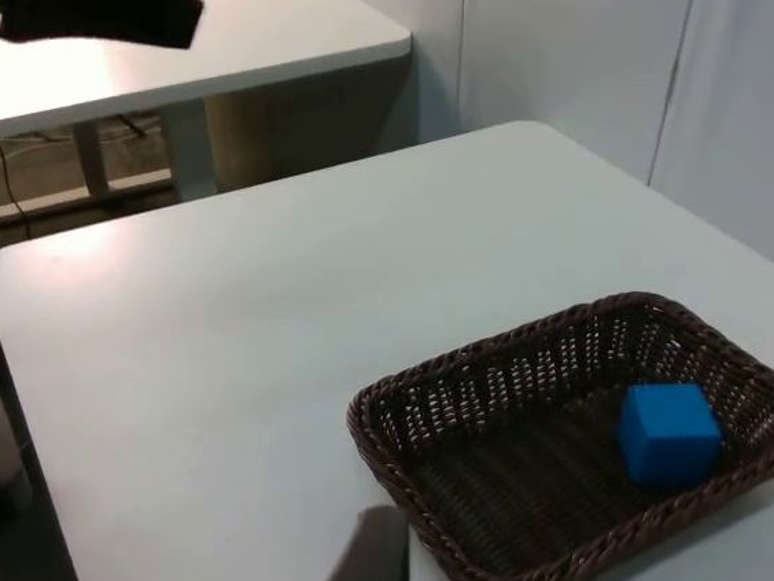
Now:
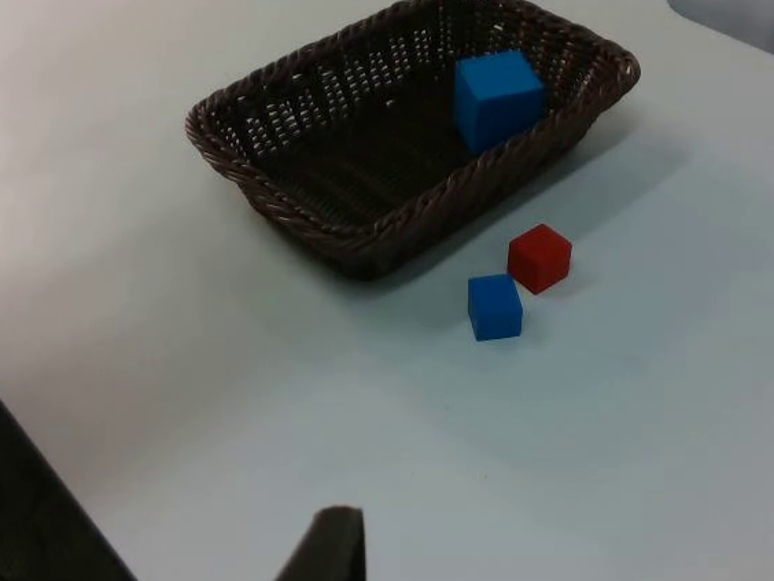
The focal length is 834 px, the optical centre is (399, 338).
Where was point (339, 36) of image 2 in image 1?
[512, 335]
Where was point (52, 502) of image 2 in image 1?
out of view
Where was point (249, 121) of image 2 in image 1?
[408, 409]
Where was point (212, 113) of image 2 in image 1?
[375, 402]
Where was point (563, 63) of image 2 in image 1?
[742, 399]
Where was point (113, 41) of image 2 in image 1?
[293, 279]
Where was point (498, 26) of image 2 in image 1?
[676, 342]
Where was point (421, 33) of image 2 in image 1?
[594, 336]
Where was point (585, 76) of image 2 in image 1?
[765, 419]
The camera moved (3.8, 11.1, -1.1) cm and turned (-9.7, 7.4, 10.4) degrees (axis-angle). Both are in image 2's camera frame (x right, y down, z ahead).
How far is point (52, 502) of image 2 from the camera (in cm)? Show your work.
In image 1: out of view, so can't triangulate
Estimated depth ≈ 135.8 cm
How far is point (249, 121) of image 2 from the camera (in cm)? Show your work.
In image 1: (408, 409)
Lens distortion: small
Corrected for the turn = (408, 409) rotated by (9.7, -7.4, -10.4) degrees = (300, 275)
Parallax in y = 275 - 121 = 154 px
Pixels from centre = 275 - 338 = -63 px
Depth = (focal length · move down - pixels from centre · move ahead) / parallax = (834 · 11.1 - (-63) · (-1.1)) / 154 = (9257.4 - 69.3) / 154 = 9188.1 / 154 = 59.7 cm
